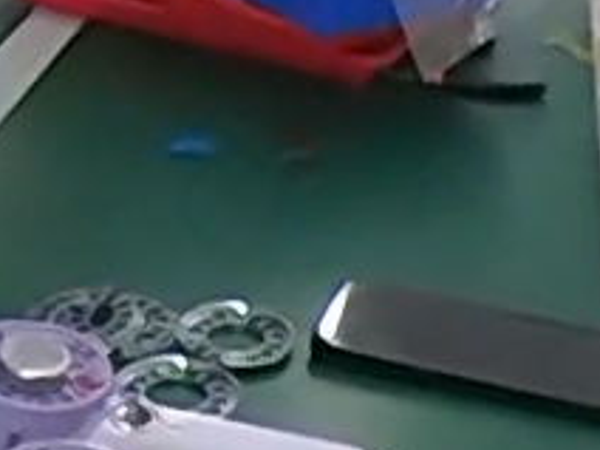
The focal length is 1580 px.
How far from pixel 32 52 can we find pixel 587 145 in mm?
429

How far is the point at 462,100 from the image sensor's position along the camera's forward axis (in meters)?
1.161

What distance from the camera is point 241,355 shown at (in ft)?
2.675

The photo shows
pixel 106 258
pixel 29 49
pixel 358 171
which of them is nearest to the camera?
pixel 106 258

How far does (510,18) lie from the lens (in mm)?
1187

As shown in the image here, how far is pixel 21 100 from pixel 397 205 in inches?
10.51

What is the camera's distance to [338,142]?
106.2 cm

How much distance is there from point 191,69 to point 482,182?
0.754 ft

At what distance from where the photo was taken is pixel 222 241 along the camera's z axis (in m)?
0.981

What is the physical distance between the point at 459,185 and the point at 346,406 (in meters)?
0.391

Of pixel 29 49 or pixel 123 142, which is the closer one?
pixel 123 142

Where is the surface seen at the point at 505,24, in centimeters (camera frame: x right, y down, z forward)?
(15.4, -15.1, 117.8)

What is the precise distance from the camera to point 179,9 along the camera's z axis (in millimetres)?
1186

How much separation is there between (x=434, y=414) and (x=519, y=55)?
502mm

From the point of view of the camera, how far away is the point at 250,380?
796 millimetres

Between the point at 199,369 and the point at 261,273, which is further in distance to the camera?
the point at 261,273

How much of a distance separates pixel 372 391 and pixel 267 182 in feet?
0.796

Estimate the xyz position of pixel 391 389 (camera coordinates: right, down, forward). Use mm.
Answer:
(47, 83, 806)

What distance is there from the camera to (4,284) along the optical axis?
89.7 centimetres

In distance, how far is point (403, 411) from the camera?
77.4 centimetres

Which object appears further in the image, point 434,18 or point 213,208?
point 434,18

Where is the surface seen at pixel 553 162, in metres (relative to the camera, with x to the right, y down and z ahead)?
(0.195, -0.048, 1.205)

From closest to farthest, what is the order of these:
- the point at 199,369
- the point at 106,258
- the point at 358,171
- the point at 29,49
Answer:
1. the point at 199,369
2. the point at 106,258
3. the point at 358,171
4. the point at 29,49
